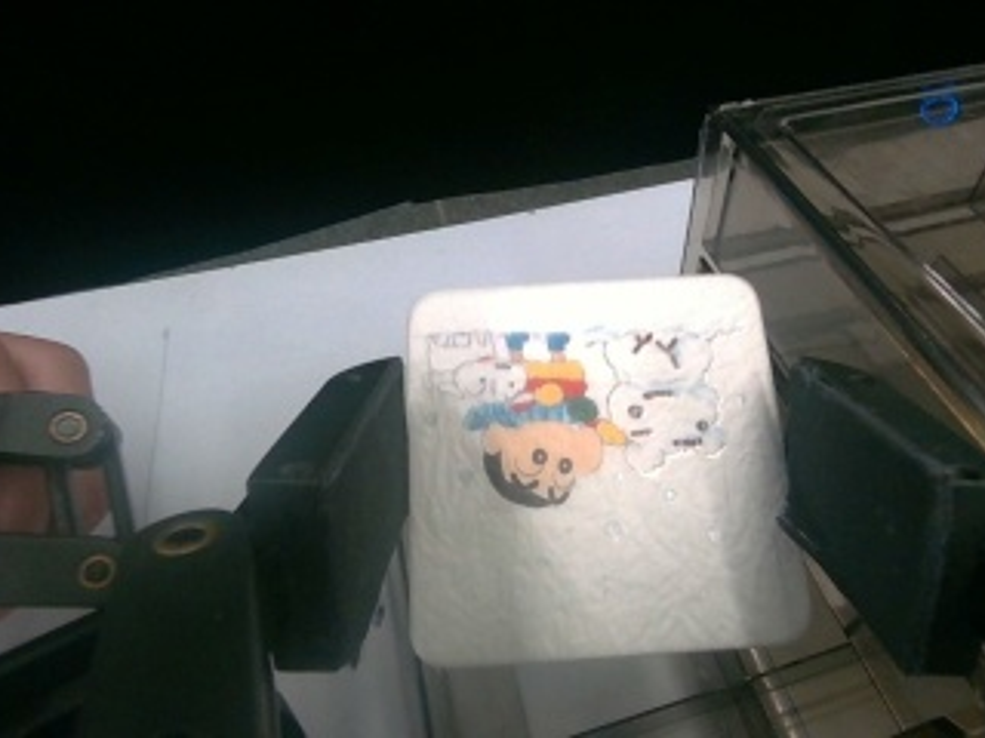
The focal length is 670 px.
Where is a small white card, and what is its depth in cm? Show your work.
Location: (598, 545)
Endpoints: (587, 285), (612, 653)
Apparent size = sqrt((612 - 587)**2 + (653 - 285)**2) = 369 px
Actual size ~ 4.9 cm
Depth = focal length * actual size / apparent size = 670 * 4.9 / 369 = 8.9 cm
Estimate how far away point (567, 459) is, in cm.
8.8
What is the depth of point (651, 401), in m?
0.090
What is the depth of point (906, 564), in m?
0.070
